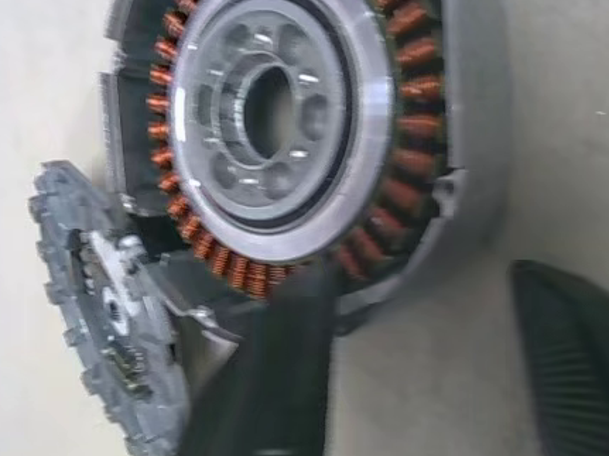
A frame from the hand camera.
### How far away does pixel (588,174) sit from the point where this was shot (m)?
0.094

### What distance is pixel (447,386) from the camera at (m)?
0.115

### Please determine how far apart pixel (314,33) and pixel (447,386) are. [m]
0.076

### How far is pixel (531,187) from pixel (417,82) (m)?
0.030

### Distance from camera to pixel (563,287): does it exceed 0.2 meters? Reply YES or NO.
NO.

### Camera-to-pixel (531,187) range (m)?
0.100

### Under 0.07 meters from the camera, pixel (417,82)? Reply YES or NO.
NO.

